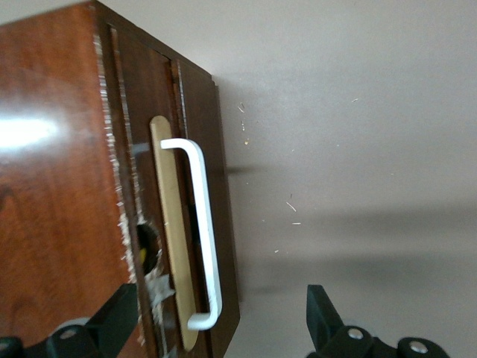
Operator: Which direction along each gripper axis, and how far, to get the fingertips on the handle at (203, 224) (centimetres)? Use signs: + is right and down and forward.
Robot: (-2.0, -2.2, 7.1)
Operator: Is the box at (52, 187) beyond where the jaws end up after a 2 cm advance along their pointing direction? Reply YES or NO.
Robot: YES
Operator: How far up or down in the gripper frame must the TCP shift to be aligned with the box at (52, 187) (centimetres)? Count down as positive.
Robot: -5.4
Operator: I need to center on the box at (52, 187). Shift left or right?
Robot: left
